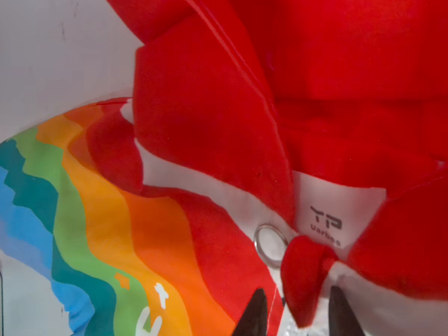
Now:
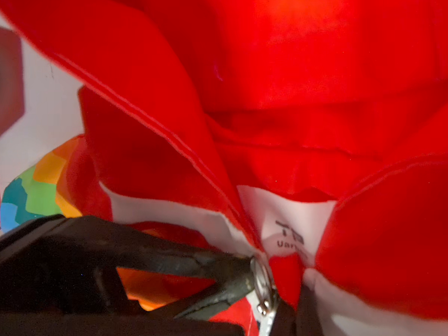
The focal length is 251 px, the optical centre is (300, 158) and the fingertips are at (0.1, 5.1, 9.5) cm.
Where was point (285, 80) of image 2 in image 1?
[346, 74]
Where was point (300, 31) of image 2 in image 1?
[367, 31]
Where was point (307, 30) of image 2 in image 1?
[373, 31]
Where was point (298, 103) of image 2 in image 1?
[355, 96]
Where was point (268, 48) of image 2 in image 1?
[333, 44]
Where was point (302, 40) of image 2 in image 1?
[367, 40]
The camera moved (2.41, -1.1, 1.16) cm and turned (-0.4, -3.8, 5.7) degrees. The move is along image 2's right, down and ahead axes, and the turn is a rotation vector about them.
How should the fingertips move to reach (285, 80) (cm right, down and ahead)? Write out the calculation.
Match in image 1: (346, 74)
Lens distortion: small
With the camera's turn undone = (346, 74) rotated by (0.4, 3.8, -5.7) degrees = (355, 66)
Disparity in x = 355 - 285 = 70 px
Pixels from centre = 355 - 300 = 55 px
Depth = (focal length * move right - pixels from centre * move ahead) / disparity = (251 * 2.41 - 55 * 1.16) / 70 = (604.91 - 63.8) / 70 = 541.11 / 70 = 7.7 cm
Right of the camera ≈ -0.5 cm
Down from the camera ≈ -2.2 cm
From the fingertips = (right, down, depth) - fingertips = (-0.5, -2.2, 7.7) - (0.1, 5.1, 9.5) = (-0.6, -7.3, -1.8) cm
Between the fingers? no
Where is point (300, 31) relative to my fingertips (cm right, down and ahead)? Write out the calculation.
Match in image 1: (367, 31)
Lens distortion: small
With the camera's turn undone = (367, 31) rotated by (0.4, 3.8, -5.7) degrees = (372, 19)
Disparity in x = 372 - 300 = 72 px
Pixels from centre = 372 - 300 = 72 px
Depth = (focal length * move right - pixels from centre * move ahead) / disparity = (251 * 2.41 - 72 * 1.16) / 72 = (604.91 - 83.52) / 72 = 521.39 / 72 = 7.2 cm
Right of the camera ≈ 0.0 cm
Down from the camera ≈ -3.4 cm
From the fingertips = (right, down, depth) - fingertips = (0.0, -3.4, 7.2) - (0.1, 5.1, 9.5) = (-0.1, -8.5, -2.3) cm
Between the fingers? no
